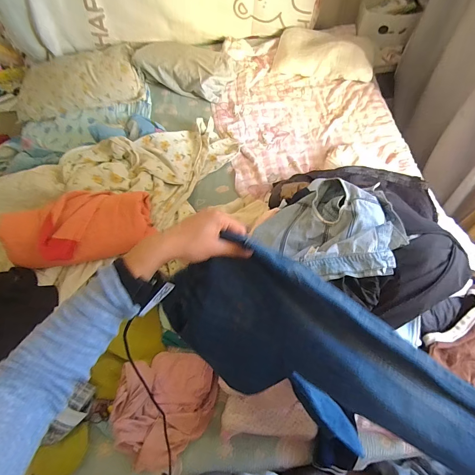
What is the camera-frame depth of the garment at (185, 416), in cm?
81.8
